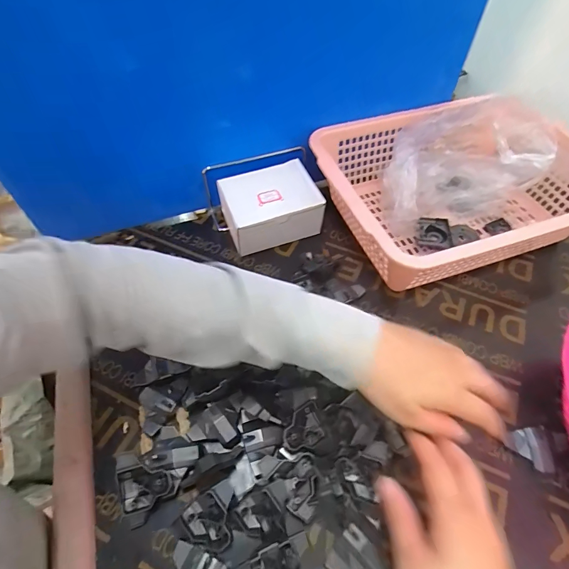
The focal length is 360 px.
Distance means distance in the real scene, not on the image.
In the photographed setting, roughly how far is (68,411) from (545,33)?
0.934 meters

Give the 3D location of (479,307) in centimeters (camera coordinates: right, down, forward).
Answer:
(23.7, 2.8, 43.6)

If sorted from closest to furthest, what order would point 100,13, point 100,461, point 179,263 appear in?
point 100,13
point 179,263
point 100,461

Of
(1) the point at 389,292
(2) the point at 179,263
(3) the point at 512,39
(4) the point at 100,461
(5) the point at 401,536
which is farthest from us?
(3) the point at 512,39

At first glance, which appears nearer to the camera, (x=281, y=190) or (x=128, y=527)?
(x=128, y=527)

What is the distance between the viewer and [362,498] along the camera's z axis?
1.010ft

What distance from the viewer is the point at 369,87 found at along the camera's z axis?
1.555 ft

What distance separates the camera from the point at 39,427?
2.020ft

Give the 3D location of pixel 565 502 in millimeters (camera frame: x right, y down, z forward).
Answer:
(247, 191, 317)

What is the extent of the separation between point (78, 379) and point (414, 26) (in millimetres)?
540

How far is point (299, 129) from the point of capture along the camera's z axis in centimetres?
50.0

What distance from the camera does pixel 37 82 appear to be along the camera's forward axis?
12.13 inches

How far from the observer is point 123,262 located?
286mm

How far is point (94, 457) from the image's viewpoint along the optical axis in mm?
345

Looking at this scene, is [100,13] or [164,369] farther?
[164,369]

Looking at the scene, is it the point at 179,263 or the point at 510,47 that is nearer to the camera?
the point at 179,263

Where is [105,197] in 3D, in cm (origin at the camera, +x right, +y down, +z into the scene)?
(-24.3, -11.8, 49.6)

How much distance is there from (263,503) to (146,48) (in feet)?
1.224

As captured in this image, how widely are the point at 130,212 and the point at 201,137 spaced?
0.548 ft

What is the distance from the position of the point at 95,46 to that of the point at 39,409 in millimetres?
600

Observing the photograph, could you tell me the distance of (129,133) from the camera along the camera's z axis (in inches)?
15.73

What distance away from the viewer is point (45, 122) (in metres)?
0.365

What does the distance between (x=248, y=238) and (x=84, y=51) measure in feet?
0.810
